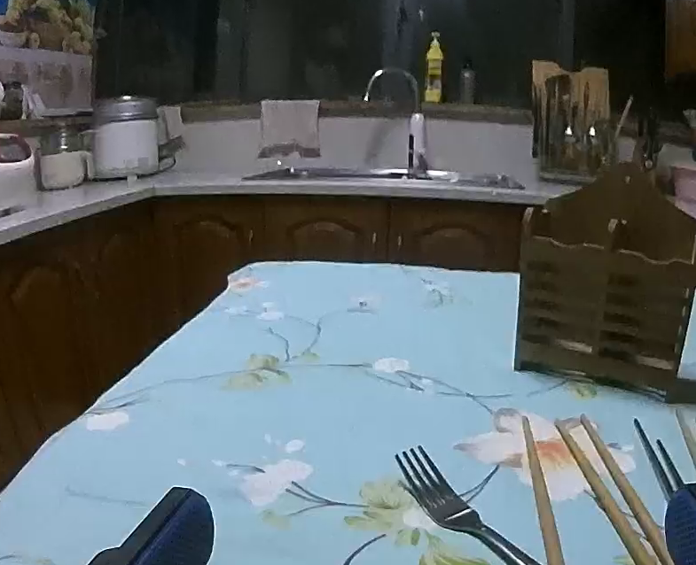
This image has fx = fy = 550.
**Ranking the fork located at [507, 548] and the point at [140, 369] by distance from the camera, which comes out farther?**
The point at [140, 369] lies farther out.

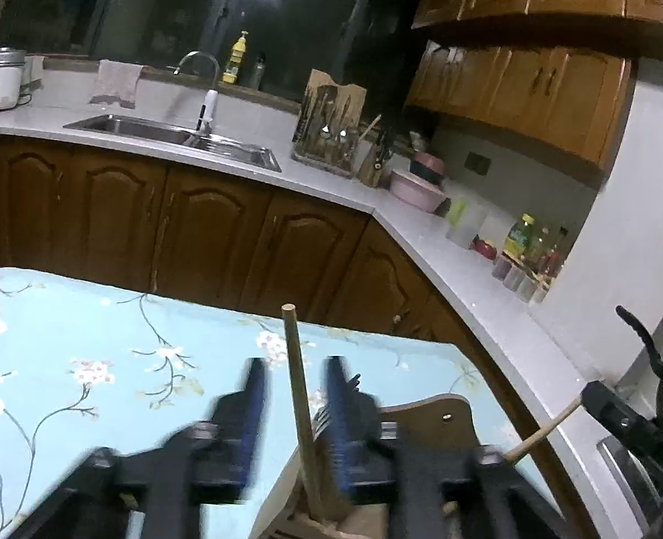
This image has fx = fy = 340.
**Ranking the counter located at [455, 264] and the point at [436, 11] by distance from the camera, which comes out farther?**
The point at [436, 11] lies farther out.

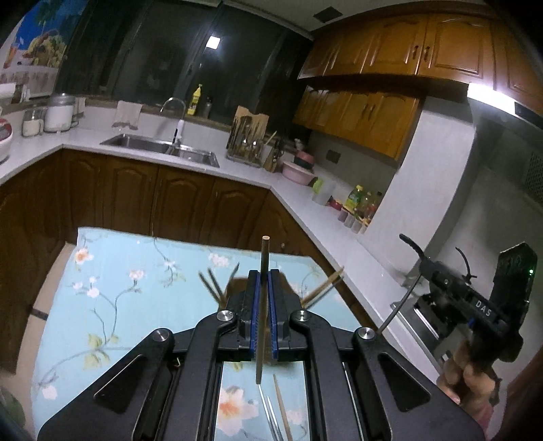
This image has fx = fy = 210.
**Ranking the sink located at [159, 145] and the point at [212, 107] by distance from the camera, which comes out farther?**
The point at [212, 107] lies farther out.

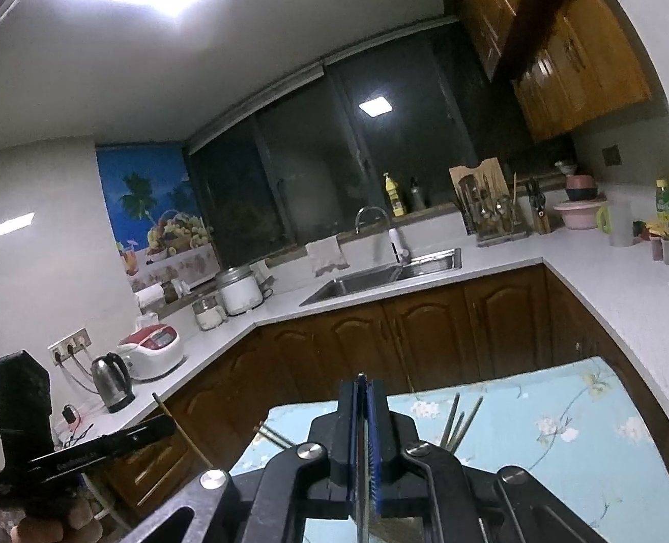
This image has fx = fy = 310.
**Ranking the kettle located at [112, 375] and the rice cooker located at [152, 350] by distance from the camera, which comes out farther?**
The rice cooker lies farther out.

